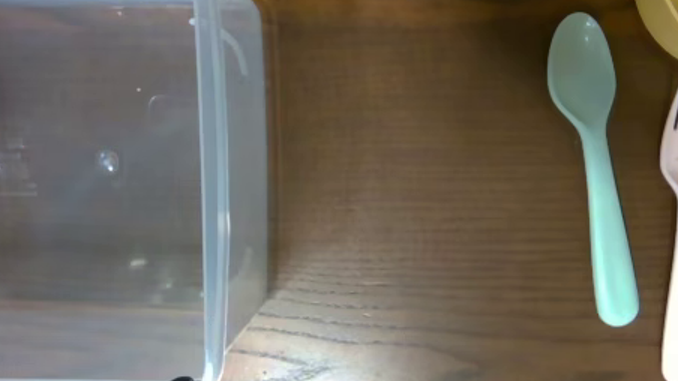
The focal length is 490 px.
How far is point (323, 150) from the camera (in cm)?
25.7
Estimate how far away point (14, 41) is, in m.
0.252
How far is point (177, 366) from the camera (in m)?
0.274
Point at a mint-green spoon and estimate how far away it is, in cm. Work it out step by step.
Position in the image: (581, 77)
Endpoints: (573, 14), (612, 325)
Size in pixels = sqrt((612 - 573)^2 + (325 - 14)^2) = 313 px
Real size: about 16.0 cm
Depth = focal length * real size / size in pixels = 490 * 16.0 / 313 = 25.0 cm
